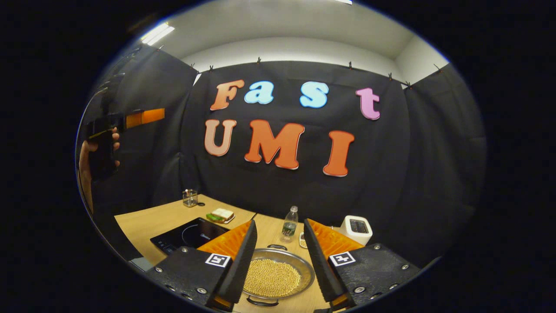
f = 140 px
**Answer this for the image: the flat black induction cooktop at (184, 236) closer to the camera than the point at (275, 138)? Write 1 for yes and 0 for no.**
1

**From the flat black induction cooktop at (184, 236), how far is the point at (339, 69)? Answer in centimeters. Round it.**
142

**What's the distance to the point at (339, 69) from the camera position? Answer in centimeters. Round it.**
76

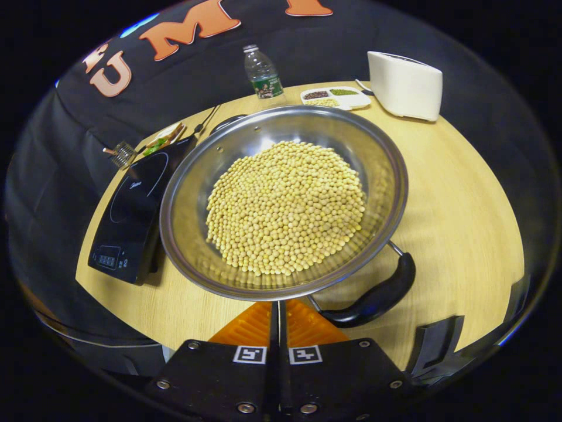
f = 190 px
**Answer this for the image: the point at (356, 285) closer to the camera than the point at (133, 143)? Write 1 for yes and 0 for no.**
1

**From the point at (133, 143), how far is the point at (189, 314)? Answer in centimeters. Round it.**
103

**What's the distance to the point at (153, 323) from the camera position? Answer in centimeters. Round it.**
17

